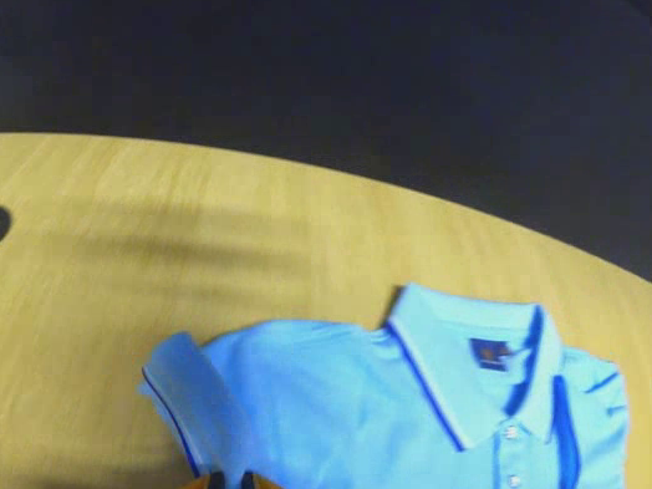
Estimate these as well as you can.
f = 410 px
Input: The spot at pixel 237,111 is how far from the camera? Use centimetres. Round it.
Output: 33 centimetres.
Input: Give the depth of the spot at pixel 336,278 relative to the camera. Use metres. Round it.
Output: 0.26 metres.
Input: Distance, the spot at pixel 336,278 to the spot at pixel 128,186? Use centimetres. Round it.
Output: 17 centimetres.
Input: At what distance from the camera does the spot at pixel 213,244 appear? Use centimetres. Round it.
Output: 25 centimetres.
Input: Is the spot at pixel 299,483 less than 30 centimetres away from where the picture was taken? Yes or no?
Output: Yes.
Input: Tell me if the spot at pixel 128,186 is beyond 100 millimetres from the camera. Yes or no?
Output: Yes.
